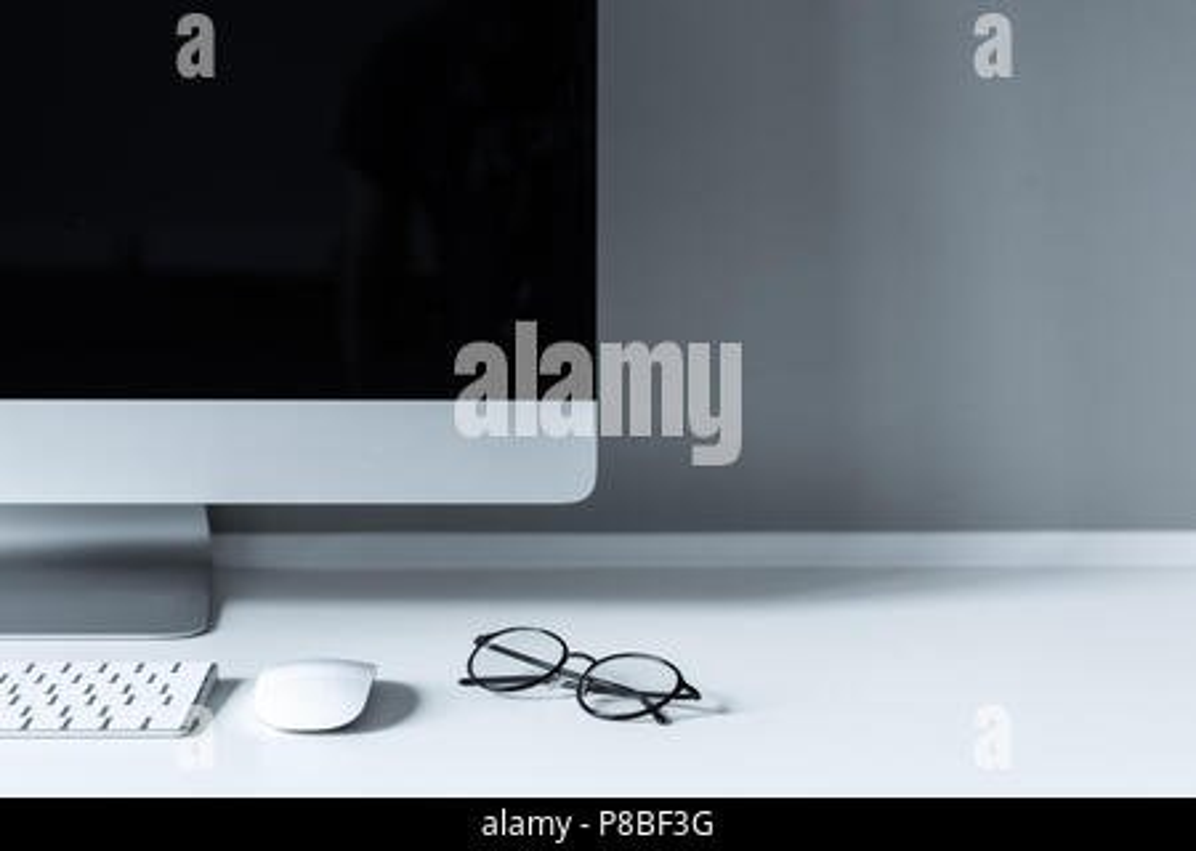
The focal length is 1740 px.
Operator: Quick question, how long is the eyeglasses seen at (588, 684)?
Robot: Around 13.9 cm
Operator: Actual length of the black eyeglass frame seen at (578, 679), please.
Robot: Around 13.4 cm
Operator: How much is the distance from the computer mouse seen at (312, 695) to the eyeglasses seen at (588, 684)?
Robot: Around 16.3 cm
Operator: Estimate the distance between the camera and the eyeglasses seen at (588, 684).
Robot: Around 101.1 cm
